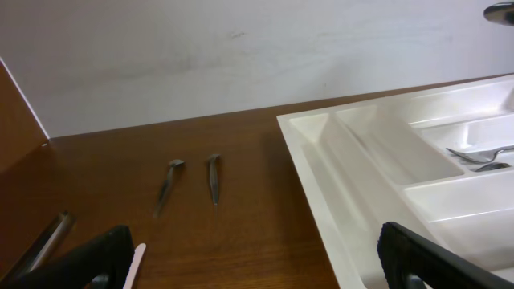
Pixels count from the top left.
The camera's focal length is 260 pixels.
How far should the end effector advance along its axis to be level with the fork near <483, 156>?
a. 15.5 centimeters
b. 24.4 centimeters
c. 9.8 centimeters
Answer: b. 24.4 centimeters
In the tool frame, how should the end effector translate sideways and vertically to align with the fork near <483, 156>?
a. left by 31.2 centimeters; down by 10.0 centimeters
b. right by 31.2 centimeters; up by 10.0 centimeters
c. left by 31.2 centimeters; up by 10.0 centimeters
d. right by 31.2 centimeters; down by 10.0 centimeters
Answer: d. right by 31.2 centimeters; down by 10.0 centimeters
